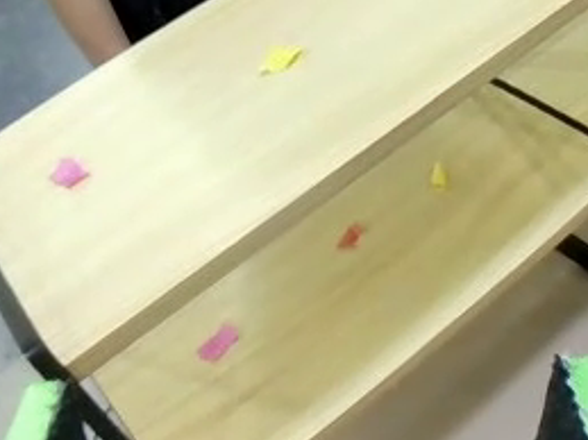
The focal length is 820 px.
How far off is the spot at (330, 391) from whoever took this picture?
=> The spot at (330, 391) is at a depth of 516 millimeters.
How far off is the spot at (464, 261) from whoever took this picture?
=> The spot at (464, 261) is at a depth of 557 millimeters.
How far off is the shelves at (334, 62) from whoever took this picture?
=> The shelves at (334, 62) is at a depth of 443 millimeters.
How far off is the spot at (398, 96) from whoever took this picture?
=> The spot at (398, 96) is at a depth of 411 millimeters.
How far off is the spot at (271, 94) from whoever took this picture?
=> The spot at (271, 94) is at a depth of 438 millimeters.
